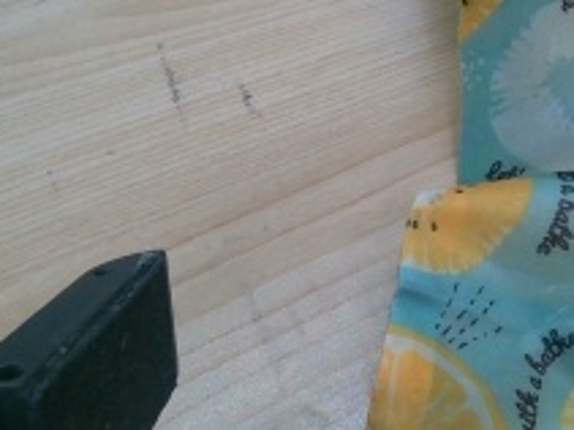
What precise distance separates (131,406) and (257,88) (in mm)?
131

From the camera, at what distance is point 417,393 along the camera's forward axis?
11.6 centimetres

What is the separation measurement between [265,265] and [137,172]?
0.053m

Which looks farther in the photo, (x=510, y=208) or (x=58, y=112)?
(x=58, y=112)

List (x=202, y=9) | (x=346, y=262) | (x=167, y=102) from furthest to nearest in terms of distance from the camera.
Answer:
(x=202, y=9), (x=167, y=102), (x=346, y=262)

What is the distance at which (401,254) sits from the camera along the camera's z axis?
0.142 m

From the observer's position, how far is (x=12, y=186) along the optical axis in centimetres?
19.0

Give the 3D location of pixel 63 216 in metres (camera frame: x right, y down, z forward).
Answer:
(-0.064, 0.001, 0.180)

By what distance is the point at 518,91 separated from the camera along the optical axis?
0.151 m

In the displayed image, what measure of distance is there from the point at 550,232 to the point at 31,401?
0.109 meters

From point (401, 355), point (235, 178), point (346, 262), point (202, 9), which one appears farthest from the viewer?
point (202, 9)

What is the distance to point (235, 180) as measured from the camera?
0.176m

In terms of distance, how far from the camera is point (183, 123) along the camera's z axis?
0.192 meters

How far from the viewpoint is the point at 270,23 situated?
211mm

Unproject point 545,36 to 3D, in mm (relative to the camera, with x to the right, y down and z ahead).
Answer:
(66, -46, 146)

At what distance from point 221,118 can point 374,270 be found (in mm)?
73

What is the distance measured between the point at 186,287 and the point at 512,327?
0.084 metres

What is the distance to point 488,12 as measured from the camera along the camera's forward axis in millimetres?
155

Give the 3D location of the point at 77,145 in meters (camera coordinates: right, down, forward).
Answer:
(-0.064, -0.021, 0.195)

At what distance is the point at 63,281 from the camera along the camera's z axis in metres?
0.168

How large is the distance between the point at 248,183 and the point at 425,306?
0.069 metres

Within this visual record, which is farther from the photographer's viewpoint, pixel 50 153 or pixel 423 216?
pixel 50 153

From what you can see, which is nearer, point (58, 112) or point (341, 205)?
point (341, 205)
